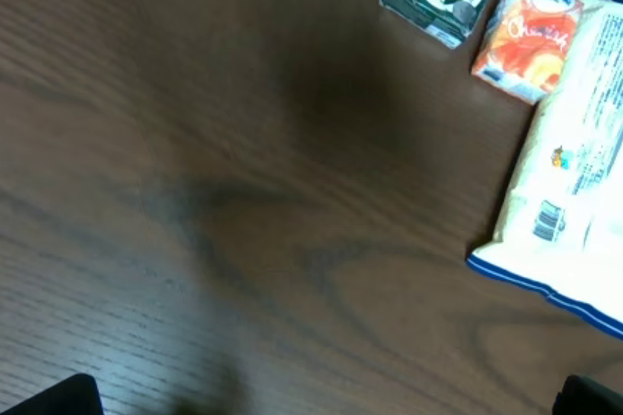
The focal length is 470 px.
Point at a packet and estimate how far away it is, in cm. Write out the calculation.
Location: (532, 25)
Edges: (491, 20), (565, 55)
Size in the image = sqrt((565 - 491)**2 + (55 - 20)**2) = 82 px
Real size ~ 5.3 cm
Depth = focal length * real size / size in the image = 470 * 5.3 / 82 = 30.4 cm
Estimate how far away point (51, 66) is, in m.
0.257
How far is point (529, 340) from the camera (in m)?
0.323
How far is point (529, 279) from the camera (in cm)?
30.1
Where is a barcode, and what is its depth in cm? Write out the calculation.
Location: (548, 222)
Edges: (543, 239), (555, 206)
Size in the image = sqrt((555 - 543)**2 + (239 - 206)**2) = 35 px
Real size ~ 2.2 cm
Depth = focal length * real size / size in the image = 470 * 2.2 / 35 = 29.5 cm
